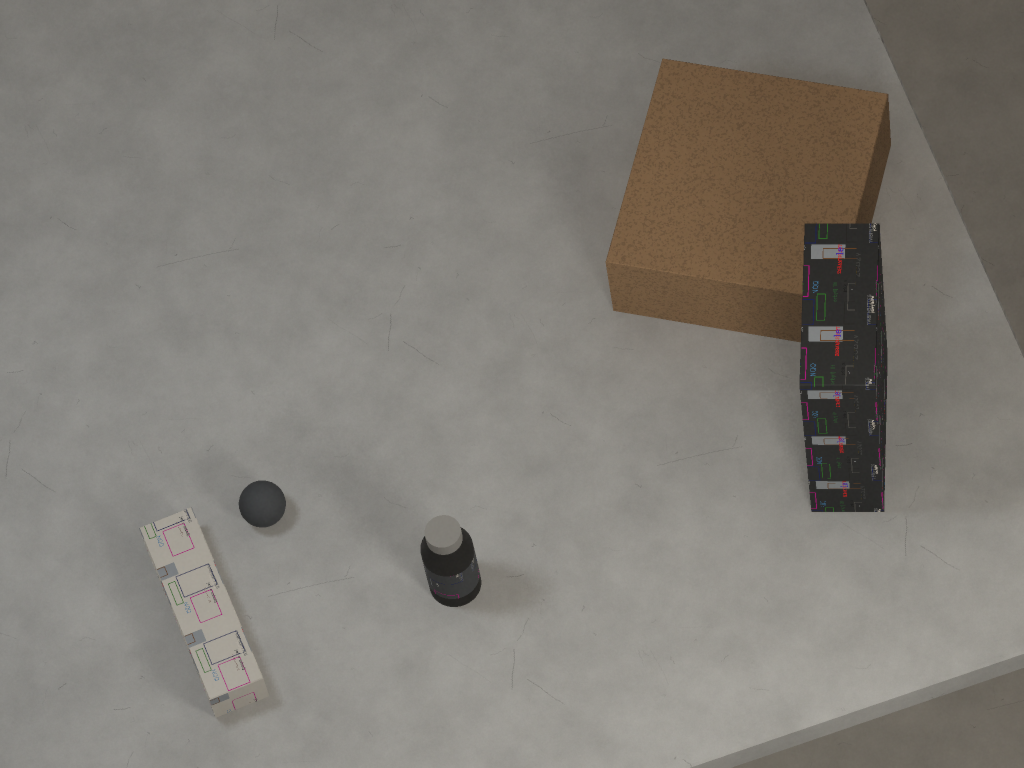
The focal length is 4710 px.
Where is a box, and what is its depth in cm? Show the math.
Position in the image: (204, 612)
Edges: (177, 623), (230, 601)
Span in pixels = √((230 - 177)² + (623 - 601)²) = 57 px
Physical span ≈ 4.8 cm
Depth = focal length × physical span / span in pixels = 4710 × 4.8 / 57 = 396.6 cm
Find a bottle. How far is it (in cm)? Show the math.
Position in the image: (450, 562)
Edges: (424, 567), (475, 554)
Span in pixels = √((475 - 424)² + (567 - 554)²) = 53 px
Physical span ≈ 4.4 cm
Depth = focal length × physical span / span in pixels = 4710 × 4.4 / 53 = 391.0 cm
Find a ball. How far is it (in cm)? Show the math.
Position in the image: (262, 503)
Edges: (245, 487), (278, 520)
Span in pixels = √((278 - 245)² + (520 - 487)²) = 47 px
Physical span ≈ 3.9 cm
Depth = focal length × physical span / span in pixels = 4710 × 3.9 / 47 = 390.8 cm
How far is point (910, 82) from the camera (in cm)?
517.5
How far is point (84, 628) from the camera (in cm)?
394.8
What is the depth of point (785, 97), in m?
4.039
